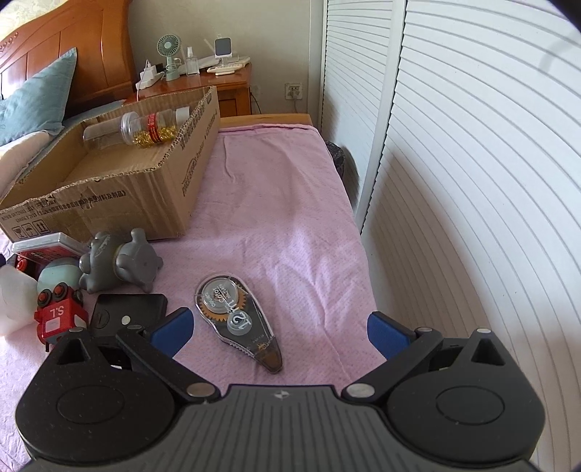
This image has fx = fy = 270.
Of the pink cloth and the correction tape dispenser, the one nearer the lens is the correction tape dispenser.
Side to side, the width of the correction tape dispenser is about 3.5 centimeters.
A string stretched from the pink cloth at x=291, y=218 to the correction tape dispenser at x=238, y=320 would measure 11.1 centimeters.
